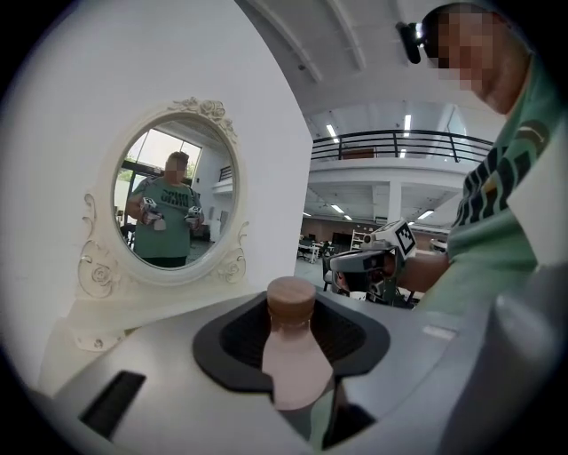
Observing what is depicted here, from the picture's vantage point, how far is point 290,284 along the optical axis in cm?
10.2

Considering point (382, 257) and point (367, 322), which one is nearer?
point (367, 322)

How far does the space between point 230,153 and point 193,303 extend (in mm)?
657

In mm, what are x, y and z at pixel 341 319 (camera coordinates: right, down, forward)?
(33, 56, 68)

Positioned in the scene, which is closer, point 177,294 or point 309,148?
point 177,294

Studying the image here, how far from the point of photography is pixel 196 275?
0.45m

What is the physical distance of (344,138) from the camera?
2990 millimetres

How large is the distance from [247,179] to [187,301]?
0.59 m

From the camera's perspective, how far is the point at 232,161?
543 mm

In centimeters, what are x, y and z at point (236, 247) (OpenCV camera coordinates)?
(-23.0, 9.6, 60.3)

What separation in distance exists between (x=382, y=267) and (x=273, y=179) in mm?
706

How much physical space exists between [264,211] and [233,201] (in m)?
0.18

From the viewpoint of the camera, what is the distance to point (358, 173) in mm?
2556

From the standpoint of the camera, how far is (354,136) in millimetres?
2861

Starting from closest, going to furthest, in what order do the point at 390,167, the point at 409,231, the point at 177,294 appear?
1. the point at 409,231
2. the point at 177,294
3. the point at 390,167

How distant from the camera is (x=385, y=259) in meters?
0.22

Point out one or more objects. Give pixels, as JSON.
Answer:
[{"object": "small bottle", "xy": [293, 360]}]

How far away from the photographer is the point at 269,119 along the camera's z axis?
0.66 metres
